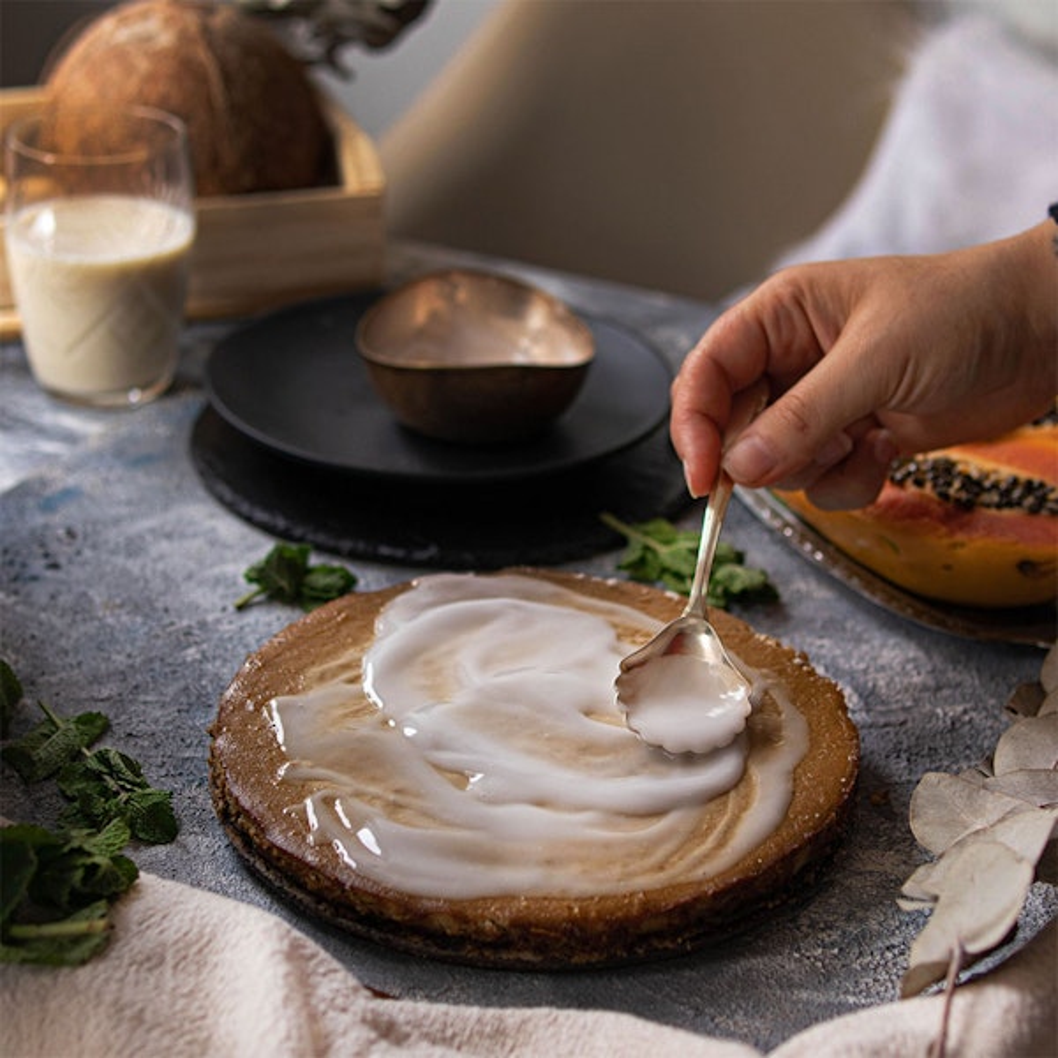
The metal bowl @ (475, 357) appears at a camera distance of 106.2 cm.
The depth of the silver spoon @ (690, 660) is 83.6 cm.
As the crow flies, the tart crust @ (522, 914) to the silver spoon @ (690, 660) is 14.0 cm.
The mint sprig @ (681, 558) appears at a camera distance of 95.8 cm.
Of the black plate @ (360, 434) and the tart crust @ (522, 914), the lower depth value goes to the tart crust.
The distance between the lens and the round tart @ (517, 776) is 78.4 cm.
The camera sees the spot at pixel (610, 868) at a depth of 75.5 cm.
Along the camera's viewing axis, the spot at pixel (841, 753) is 80.9 cm out.
